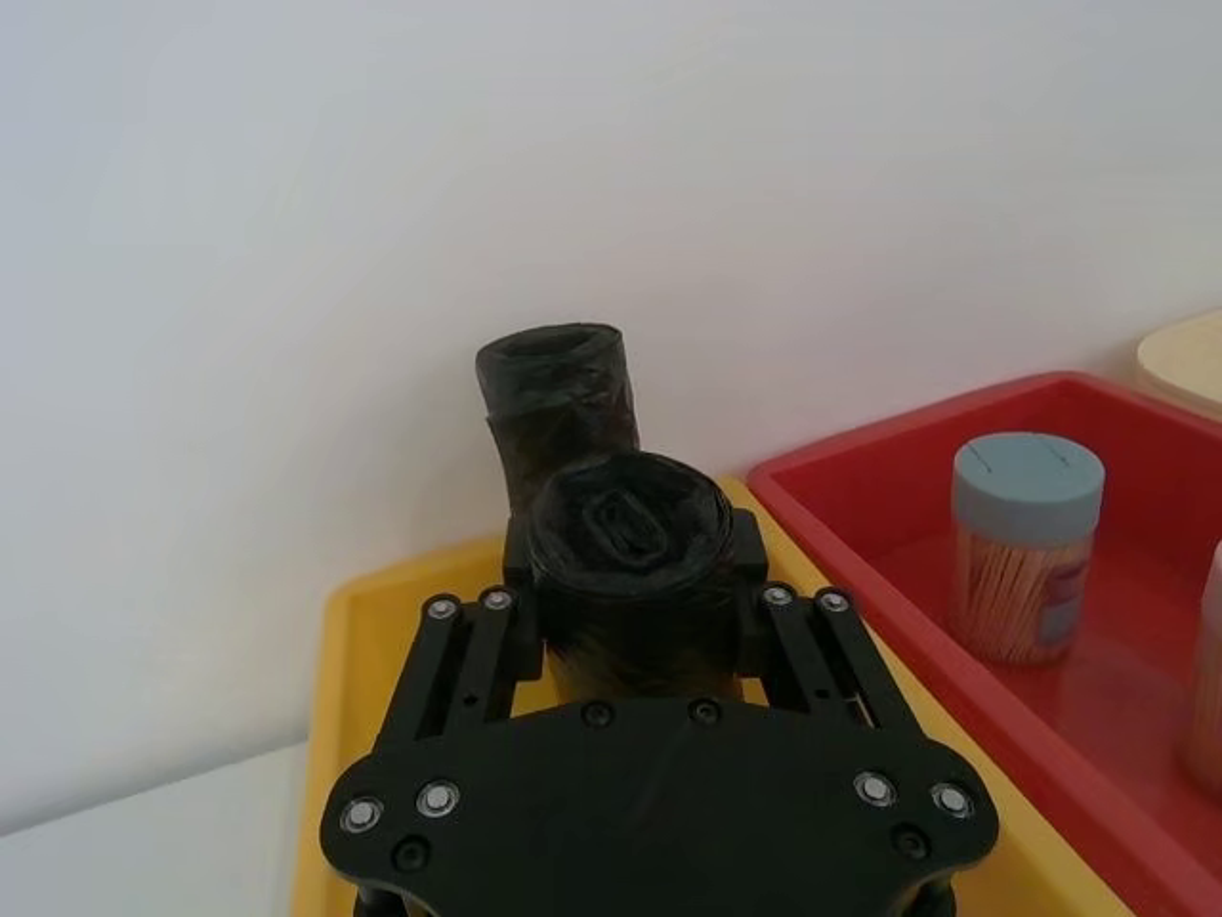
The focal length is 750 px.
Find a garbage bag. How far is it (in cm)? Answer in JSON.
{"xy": [554, 383], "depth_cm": 23.2}
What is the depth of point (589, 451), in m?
0.237
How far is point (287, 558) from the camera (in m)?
0.304
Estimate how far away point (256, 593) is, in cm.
30.5
